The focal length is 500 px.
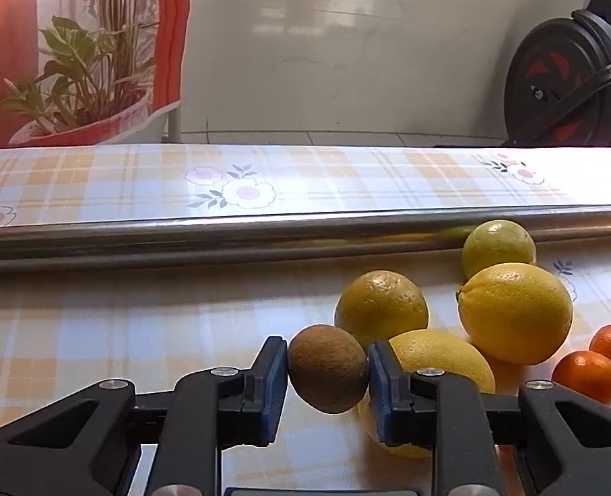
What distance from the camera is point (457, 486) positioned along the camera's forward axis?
0.064 metres

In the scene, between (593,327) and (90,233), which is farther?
(593,327)

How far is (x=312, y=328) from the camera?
147mm

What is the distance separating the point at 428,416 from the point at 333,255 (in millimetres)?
206

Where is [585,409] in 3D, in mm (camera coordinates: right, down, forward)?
(52, 31, 81)

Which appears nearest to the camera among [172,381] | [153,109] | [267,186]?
[172,381]

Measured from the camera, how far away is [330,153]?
1.414ft

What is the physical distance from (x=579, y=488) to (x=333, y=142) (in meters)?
1.490

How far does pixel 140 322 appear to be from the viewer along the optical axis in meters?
0.253

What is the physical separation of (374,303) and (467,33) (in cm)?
142.2

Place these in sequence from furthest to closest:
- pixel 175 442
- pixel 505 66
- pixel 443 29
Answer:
pixel 505 66 → pixel 443 29 → pixel 175 442

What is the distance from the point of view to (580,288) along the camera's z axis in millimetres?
322

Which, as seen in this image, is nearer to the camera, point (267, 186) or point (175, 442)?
point (175, 442)

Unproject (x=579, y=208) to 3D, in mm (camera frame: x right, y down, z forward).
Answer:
(215, -30, 355)

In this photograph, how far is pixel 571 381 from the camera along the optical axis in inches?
8.88

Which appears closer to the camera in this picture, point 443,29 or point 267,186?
point 267,186

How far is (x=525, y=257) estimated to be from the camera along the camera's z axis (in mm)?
285

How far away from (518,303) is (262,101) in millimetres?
1255

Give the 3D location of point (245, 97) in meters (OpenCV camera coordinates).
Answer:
(-0.171, -0.422, 1.368)

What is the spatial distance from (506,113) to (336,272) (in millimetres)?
1339

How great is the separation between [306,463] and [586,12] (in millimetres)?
1329

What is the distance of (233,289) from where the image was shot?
0.924ft

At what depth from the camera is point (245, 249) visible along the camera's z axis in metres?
0.286
